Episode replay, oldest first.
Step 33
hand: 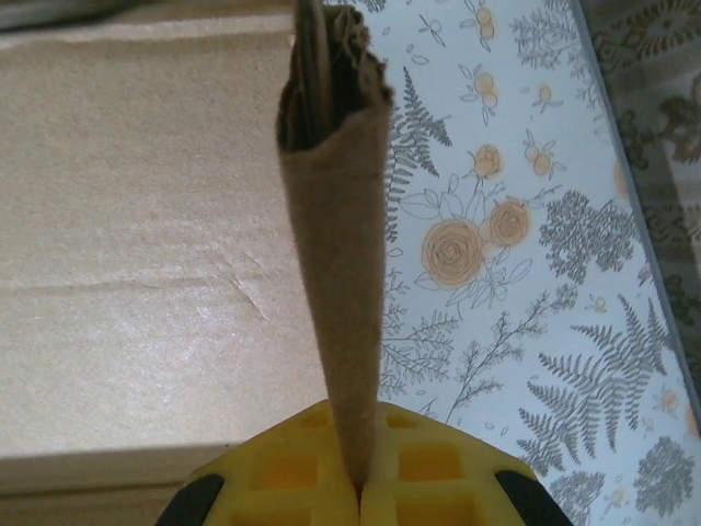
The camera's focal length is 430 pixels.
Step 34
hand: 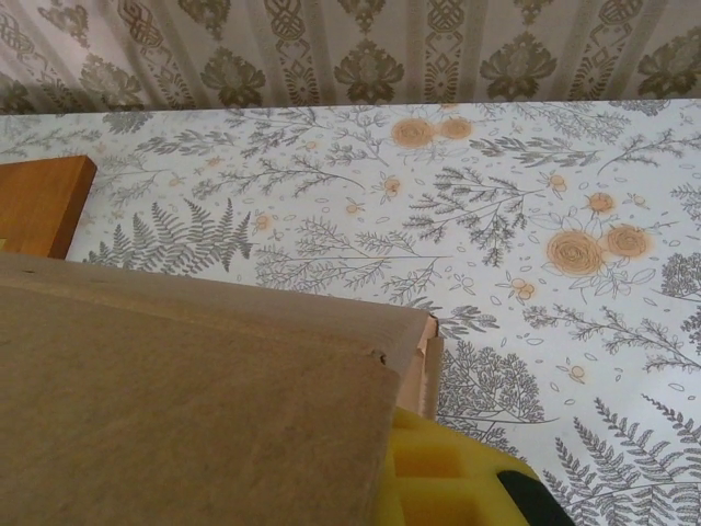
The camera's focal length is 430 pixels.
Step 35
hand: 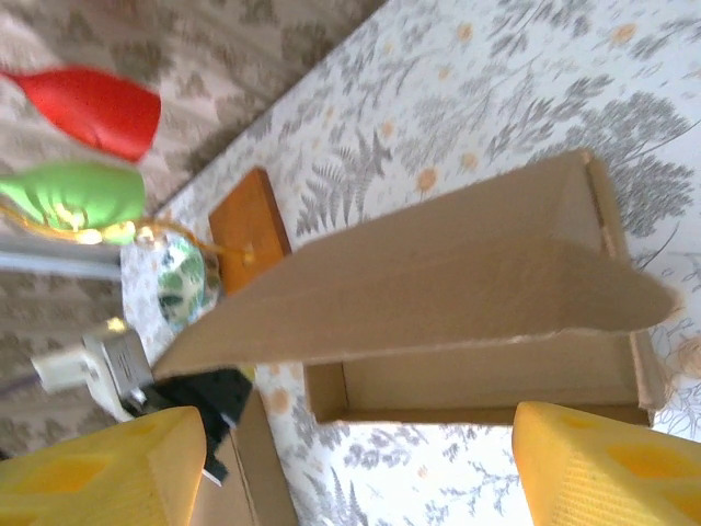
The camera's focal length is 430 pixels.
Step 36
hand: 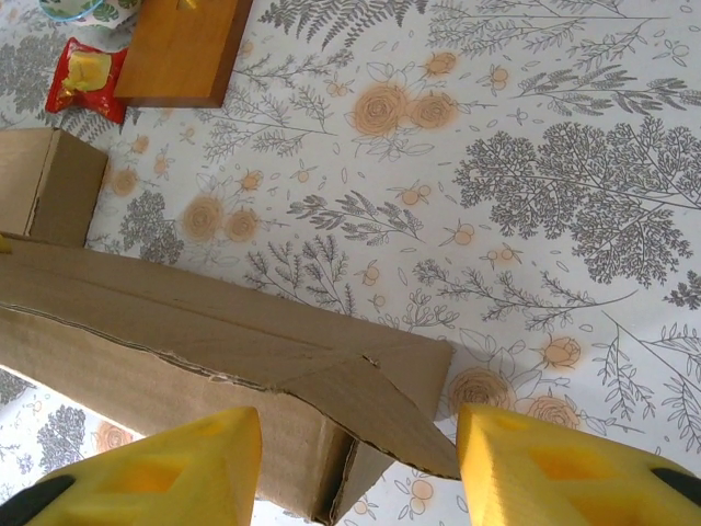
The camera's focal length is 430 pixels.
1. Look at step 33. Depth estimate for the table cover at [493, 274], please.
259 mm.
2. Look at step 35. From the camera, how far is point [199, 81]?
546 mm.
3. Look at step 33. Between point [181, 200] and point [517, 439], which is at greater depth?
Point [517, 439].
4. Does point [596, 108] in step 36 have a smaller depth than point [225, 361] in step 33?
No.
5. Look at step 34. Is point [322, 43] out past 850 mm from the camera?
No.
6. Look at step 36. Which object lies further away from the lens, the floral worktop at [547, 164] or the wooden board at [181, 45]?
The wooden board.
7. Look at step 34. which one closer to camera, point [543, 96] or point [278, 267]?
Point [278, 267].
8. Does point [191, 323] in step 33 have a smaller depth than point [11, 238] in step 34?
Yes.
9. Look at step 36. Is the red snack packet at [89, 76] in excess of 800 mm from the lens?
No.
